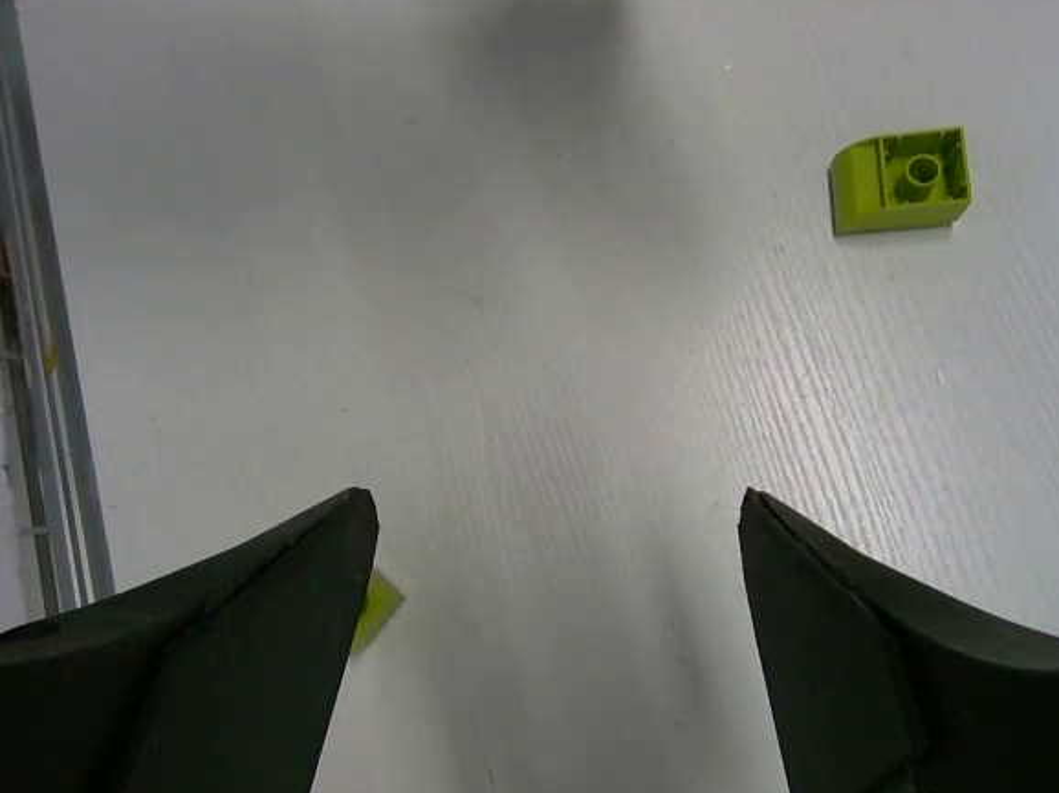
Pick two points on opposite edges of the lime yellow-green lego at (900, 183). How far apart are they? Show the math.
Physical size ≈ 3.6 cm
Opposite edges: (896, 135), (904, 228)
Size in pixels = √((904 − 896)² + (228 − 135)²) = 93 px
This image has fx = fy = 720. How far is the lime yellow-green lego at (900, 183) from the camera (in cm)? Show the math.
Distance = focal length × physical size ÷ size in pixels = 720 × 3.6 ÷ 93 = 27.9 cm
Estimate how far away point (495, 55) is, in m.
0.34
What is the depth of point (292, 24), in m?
0.37
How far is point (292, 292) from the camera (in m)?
0.34
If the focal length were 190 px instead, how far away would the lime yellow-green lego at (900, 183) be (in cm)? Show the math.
Distance = focal length × physical size ÷ size in pixels = 190 × 3.6 ÷ 93 = 7.4 cm
